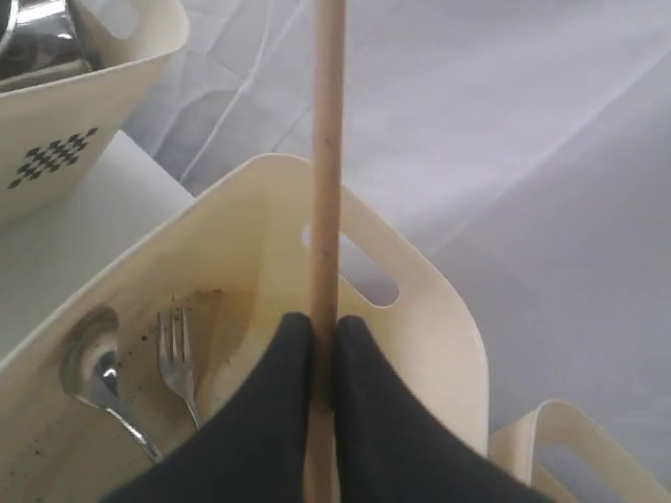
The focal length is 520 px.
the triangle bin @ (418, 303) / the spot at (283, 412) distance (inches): 10.2
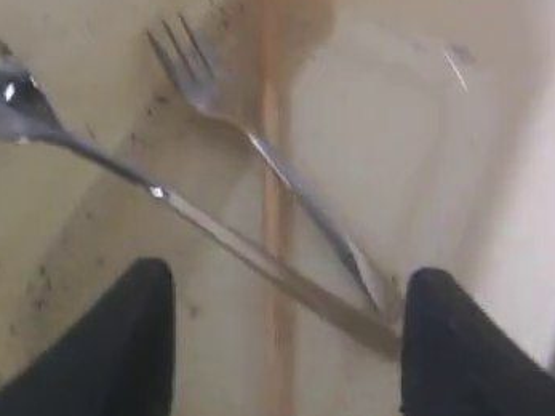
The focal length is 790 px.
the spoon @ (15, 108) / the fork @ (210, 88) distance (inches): 5.0
